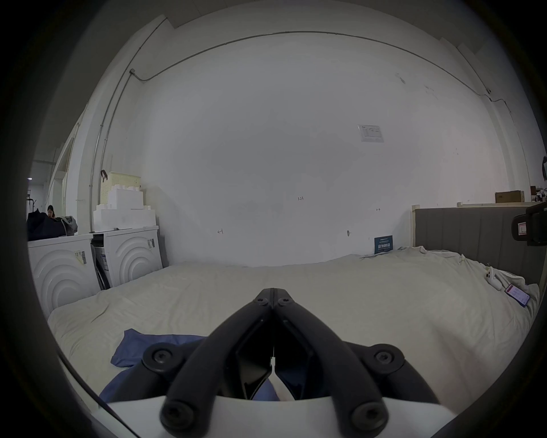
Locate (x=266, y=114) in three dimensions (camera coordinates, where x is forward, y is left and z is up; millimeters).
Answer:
(1153, 62, 870)

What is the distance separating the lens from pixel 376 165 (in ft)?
3.53

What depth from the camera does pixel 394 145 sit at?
3.423 feet

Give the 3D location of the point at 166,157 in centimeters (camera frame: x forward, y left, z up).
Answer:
(128.1, 105.6, 60.7)

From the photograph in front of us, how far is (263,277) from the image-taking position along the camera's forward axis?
0.89 m

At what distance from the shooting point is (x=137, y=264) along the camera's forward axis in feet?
2.96

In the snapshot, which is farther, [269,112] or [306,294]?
[269,112]

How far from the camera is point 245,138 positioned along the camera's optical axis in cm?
118.1

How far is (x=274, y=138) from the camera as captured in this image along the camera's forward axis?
115.7 centimetres

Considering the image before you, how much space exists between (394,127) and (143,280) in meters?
2.28

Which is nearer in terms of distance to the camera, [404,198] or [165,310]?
[165,310]

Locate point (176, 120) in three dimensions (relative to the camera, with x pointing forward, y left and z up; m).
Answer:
(1.252, 1.000, 1.013)

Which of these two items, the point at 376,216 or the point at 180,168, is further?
the point at 180,168

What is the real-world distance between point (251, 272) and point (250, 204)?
496 millimetres

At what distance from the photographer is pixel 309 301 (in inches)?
22.19

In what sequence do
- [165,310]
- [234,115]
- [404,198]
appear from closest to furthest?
[165,310] < [404,198] < [234,115]

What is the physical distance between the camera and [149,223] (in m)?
1.14

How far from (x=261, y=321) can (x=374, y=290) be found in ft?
2.18

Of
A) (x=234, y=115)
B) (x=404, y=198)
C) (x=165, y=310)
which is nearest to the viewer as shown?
(x=165, y=310)

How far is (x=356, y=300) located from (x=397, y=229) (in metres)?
0.92

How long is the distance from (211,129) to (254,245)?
1.06 meters

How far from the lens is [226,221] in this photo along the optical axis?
1222 mm

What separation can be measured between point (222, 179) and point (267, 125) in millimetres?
559
